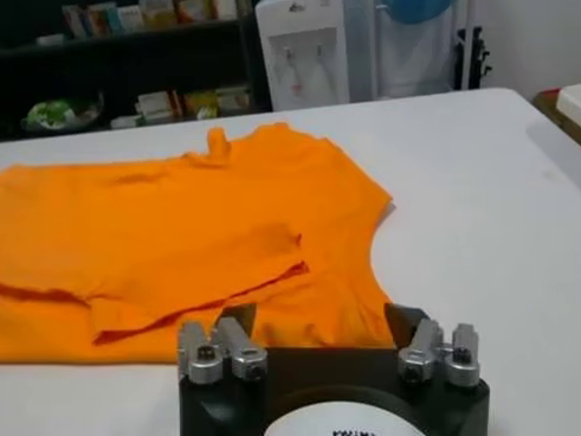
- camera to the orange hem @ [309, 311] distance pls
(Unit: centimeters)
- Approximately 26.0 centimeters.
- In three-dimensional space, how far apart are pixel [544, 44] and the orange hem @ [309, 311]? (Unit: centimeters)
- Approximately 187.8 centimeters.
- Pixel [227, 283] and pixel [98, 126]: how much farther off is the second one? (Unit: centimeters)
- Approximately 155.5 centimeters.
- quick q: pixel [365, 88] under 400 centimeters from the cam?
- Yes.
